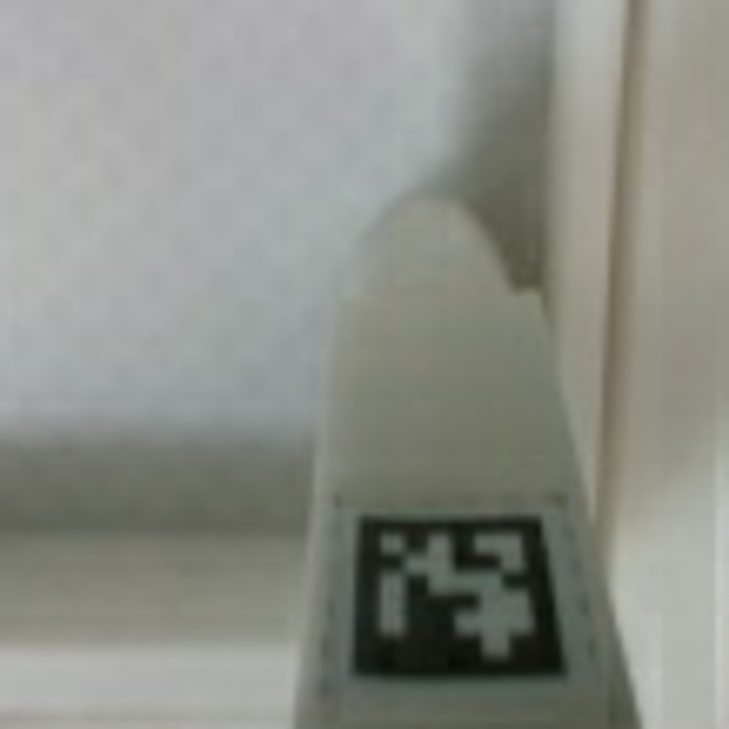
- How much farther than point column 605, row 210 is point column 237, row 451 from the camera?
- 3.5 centimeters
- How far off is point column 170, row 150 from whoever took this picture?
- 18.2 centimeters
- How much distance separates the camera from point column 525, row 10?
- 17.7 centimeters
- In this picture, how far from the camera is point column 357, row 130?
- 18.1 centimeters
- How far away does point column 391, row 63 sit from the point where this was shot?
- 17.9 centimeters
